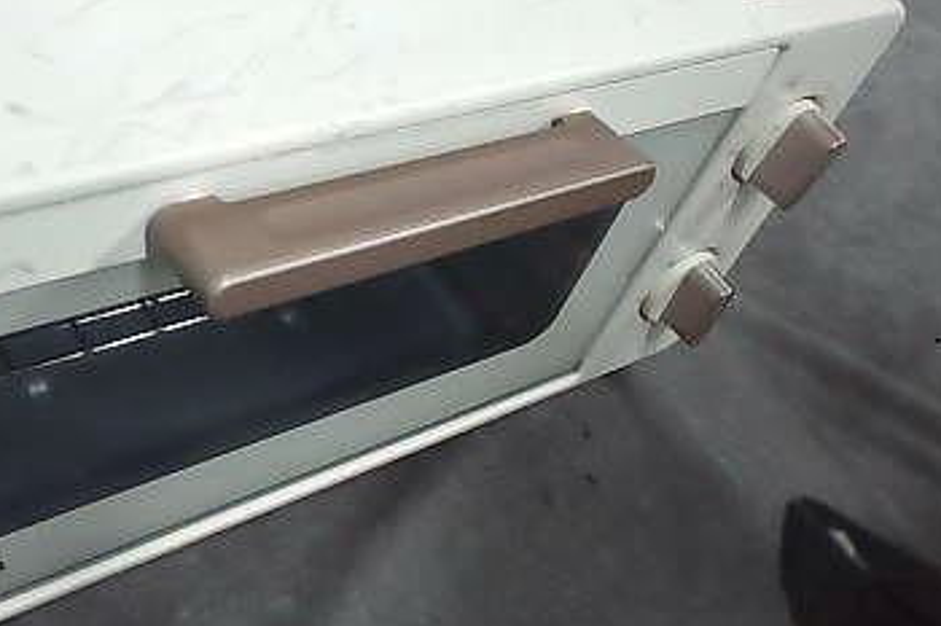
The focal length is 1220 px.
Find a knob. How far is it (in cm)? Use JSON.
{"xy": [781, 165], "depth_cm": 41.6}
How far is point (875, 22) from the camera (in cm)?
39.4
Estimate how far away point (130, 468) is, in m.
0.35
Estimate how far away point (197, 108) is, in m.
0.26
